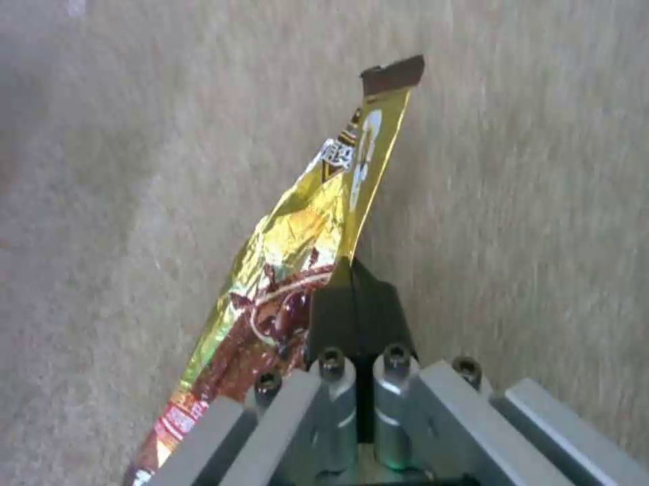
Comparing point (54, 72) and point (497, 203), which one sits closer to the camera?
point (497, 203)

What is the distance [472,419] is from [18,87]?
353 mm

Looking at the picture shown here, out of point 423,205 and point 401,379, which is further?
point 423,205

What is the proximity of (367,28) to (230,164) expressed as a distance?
10.1cm

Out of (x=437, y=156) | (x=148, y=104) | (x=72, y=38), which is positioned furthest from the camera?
(x=72, y=38)

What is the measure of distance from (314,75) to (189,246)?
0.102 m

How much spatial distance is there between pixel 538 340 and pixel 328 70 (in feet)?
0.484

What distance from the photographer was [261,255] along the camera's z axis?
16.5 cm

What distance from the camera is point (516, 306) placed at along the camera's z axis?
13.8 cm

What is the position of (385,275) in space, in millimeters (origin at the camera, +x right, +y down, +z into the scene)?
(29, 13, 155)

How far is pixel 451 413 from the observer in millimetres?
67

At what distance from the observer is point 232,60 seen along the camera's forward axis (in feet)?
0.705

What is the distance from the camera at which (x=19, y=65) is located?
0.269 meters

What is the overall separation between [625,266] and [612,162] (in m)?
0.036

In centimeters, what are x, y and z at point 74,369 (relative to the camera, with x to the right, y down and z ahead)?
(-13.5, 5.3, 17.9)

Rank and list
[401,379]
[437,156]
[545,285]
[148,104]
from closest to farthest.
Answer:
1. [401,379]
2. [545,285]
3. [437,156]
4. [148,104]

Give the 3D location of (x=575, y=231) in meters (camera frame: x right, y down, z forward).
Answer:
(0.107, -0.002, 0.141)

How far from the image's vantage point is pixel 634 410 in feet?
0.394

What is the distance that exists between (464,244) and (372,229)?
4.2cm

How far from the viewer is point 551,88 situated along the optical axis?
0.161 metres

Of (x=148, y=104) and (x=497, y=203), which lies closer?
(x=497, y=203)

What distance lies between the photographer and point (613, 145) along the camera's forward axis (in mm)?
147

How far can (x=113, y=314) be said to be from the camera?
18.2 centimetres
